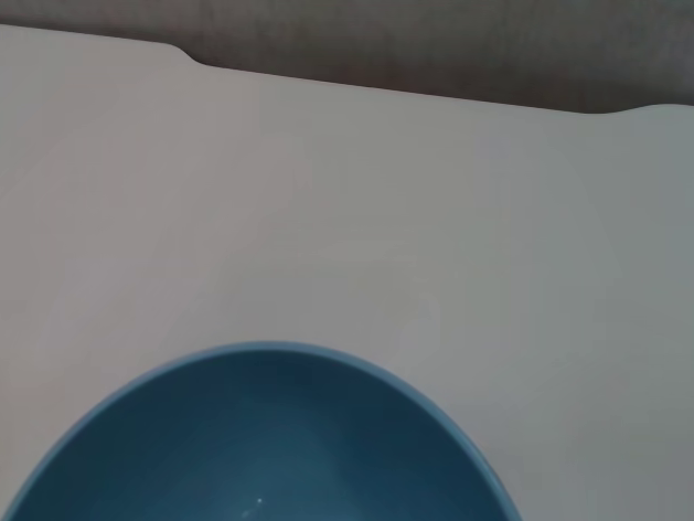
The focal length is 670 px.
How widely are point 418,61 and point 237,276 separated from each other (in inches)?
9.29

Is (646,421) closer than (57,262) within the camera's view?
Yes

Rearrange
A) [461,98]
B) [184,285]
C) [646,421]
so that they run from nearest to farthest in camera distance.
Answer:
[646,421] < [184,285] < [461,98]

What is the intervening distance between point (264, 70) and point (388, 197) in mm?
219

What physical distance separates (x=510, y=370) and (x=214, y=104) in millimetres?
306

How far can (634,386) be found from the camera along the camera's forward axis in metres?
0.327

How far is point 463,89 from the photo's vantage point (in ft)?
1.709

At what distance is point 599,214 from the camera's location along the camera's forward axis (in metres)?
0.401

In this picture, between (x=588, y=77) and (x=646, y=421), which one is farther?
(x=588, y=77)

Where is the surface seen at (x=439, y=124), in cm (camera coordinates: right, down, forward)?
(6.5, -9.6, 46.8)

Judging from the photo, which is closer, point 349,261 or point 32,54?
point 349,261

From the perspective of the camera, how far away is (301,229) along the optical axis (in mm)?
413

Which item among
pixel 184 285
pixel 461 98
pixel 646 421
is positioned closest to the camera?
pixel 646 421

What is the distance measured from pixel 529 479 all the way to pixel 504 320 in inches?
3.39

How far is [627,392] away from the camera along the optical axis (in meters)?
0.326

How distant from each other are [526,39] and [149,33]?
0.331 m

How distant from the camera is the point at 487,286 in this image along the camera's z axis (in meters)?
0.373

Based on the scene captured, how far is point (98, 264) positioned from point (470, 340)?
0.741 ft

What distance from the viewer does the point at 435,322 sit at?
36.1 centimetres

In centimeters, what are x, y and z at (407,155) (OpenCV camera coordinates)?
(4.1, -7.1, 45.0)

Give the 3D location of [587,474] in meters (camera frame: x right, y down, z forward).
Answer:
(0.109, 0.097, 0.303)

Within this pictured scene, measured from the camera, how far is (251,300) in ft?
1.246

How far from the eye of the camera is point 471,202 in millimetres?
415
